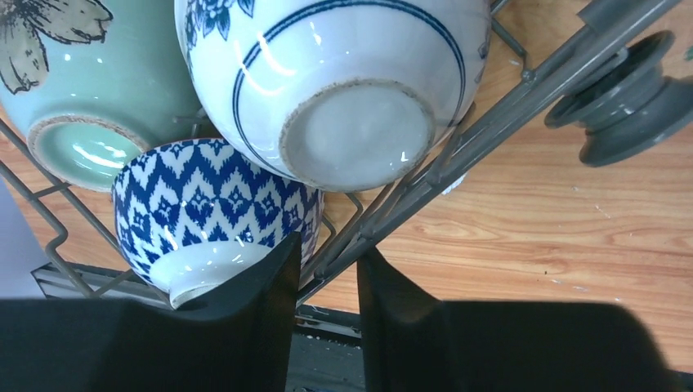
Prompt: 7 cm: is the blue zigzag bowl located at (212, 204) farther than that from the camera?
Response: yes

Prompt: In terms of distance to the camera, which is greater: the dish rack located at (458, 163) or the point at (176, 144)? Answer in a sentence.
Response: That's the point at (176, 144).

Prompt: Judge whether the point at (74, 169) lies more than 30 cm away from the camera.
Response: no

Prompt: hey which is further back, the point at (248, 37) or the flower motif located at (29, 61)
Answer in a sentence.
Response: My answer is the flower motif located at (29, 61).

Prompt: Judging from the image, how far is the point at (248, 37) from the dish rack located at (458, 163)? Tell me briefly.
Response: ~6.5 cm

